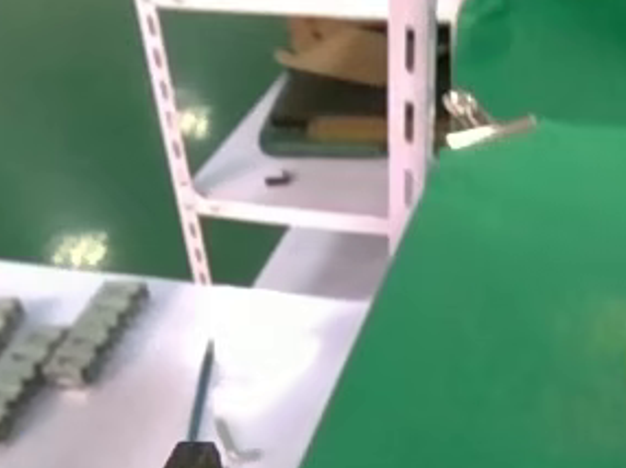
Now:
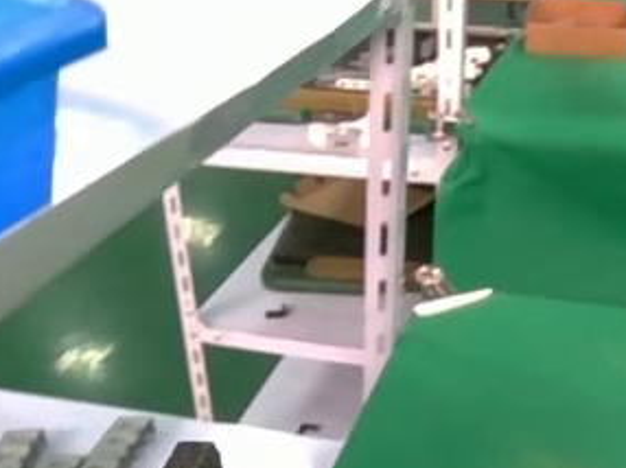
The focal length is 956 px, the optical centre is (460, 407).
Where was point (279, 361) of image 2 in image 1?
[285, 232]
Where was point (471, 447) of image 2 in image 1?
[529, 294]
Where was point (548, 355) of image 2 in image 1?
[609, 188]
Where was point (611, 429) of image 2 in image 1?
out of view
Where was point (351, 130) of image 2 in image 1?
out of view
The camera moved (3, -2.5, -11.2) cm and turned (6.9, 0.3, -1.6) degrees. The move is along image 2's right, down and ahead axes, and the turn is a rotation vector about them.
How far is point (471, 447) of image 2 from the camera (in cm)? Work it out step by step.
Same point in image 1: (529, 294)
Lens distortion: small
Without the rotation = (529, 294) rotated by (-6.9, -0.3, 1.6) degrees = (525, 412)
Disparity in x = 525 - 471 = 54 px
Pixels from centre = 525 - 460 = 65 px
Depth = (focal length · move right - pixels from centre · move ahead) / disparity = (956 · 3 - 65 · (-11.2)) / 54 = (2868 - (-728)) / 54 = 3596 / 54 = 66.6 cm
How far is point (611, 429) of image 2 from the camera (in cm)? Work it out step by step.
Same point in image 1: out of view, so can't triangulate
Depth by eye ≈ 68.5 cm
